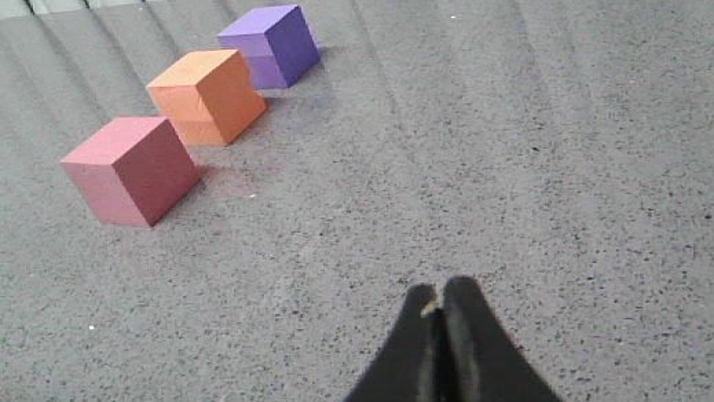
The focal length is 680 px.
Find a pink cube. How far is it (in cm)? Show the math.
Location: (132, 170)
Edge pixels: (87, 203), (180, 141)
Span in pixels = sqrt((180 - 87)^2 + (203 - 141)^2) = 112 px
Actual span ≈ 8.1 cm
Distance from the camera = focal length * actual span / span in pixels = 680 * 8.1 / 112 = 49.2 cm
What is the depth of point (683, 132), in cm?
42.6
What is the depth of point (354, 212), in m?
0.45
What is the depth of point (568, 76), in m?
0.52
